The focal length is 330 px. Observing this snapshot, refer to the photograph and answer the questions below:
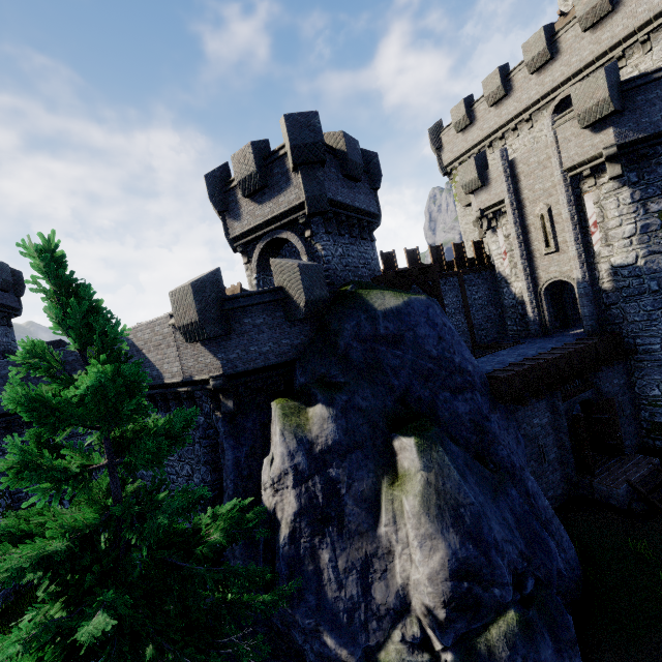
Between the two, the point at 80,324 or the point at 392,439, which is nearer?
the point at 80,324

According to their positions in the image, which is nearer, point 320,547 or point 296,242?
point 320,547

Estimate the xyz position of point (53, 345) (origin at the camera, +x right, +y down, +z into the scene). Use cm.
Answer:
(-1727, 93, 2058)

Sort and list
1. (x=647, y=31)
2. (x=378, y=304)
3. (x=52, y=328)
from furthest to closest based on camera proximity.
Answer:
(x=647, y=31), (x=378, y=304), (x=52, y=328)

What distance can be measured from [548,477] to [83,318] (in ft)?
53.9

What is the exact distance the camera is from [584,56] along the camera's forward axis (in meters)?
18.2

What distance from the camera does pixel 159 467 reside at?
629 centimetres

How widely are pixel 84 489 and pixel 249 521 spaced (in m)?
3.29

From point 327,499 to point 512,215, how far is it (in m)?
18.8

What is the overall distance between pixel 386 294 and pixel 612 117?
13221mm

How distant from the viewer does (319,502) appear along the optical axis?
8844 millimetres

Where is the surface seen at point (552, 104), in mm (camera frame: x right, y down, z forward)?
(13584, -13838, 20266)

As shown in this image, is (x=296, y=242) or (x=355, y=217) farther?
(x=355, y=217)

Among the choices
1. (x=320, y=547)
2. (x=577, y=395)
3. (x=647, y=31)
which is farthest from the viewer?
(x=647, y=31)

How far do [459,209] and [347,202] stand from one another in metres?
17.5

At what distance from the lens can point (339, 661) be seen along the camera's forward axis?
761 cm

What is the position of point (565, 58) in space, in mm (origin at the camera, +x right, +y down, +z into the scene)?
(13482, -15684, 19047)

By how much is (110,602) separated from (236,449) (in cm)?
603

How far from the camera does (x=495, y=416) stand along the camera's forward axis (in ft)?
38.2

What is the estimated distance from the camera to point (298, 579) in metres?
7.55

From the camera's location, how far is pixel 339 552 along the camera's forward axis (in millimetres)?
8383

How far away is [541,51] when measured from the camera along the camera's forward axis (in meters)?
19.6

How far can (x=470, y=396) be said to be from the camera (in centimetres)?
1134
